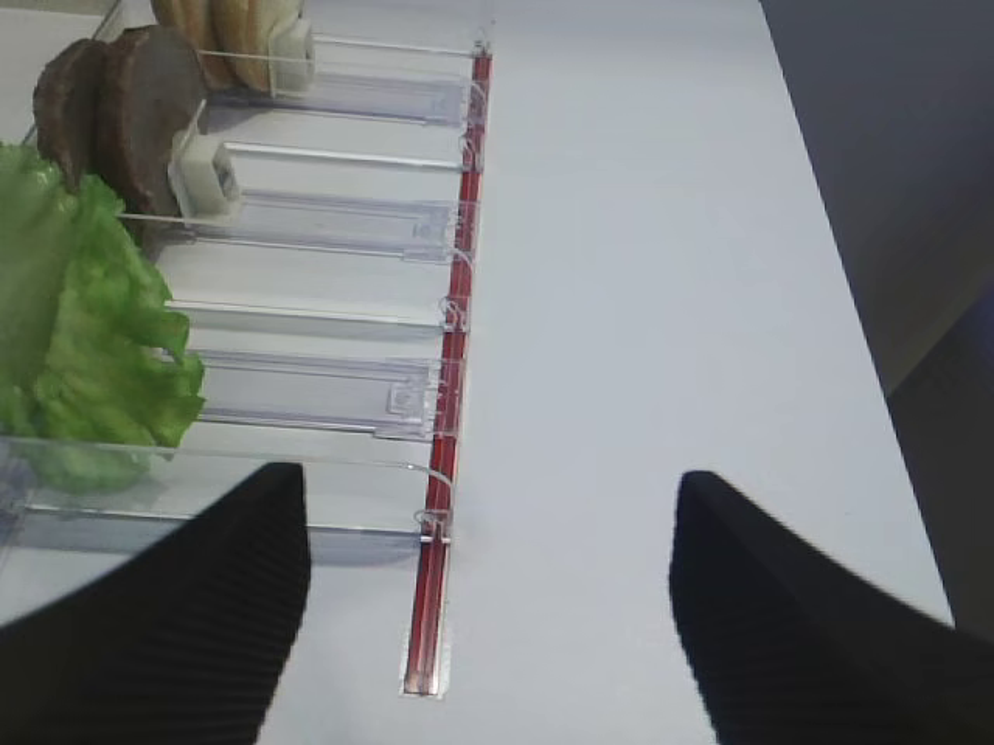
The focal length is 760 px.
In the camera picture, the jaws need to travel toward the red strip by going down.
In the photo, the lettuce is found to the left of the gripper.
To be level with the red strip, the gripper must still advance 9.9 cm.
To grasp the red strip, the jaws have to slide left.
